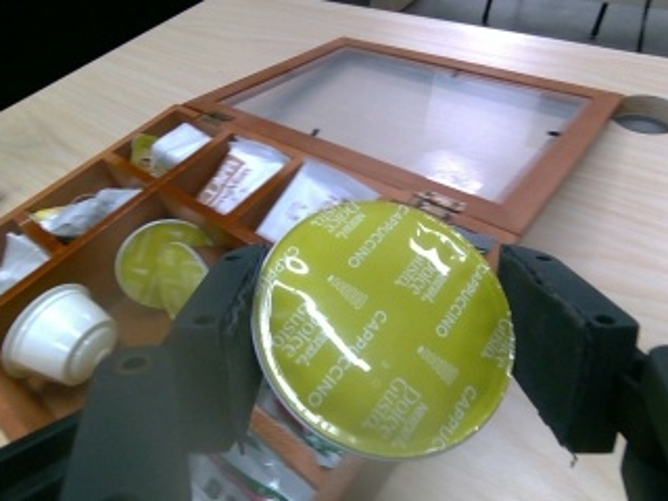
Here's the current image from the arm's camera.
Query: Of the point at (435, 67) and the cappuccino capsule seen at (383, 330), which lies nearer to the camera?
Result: cappuccino capsule seen at (383, 330)
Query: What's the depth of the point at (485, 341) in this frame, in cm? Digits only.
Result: 8.6
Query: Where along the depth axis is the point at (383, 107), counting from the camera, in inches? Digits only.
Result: 14.6
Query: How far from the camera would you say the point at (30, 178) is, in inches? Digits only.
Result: 15.7
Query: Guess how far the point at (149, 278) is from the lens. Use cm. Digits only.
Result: 25.6
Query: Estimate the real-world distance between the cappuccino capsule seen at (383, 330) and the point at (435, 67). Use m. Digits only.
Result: 0.360
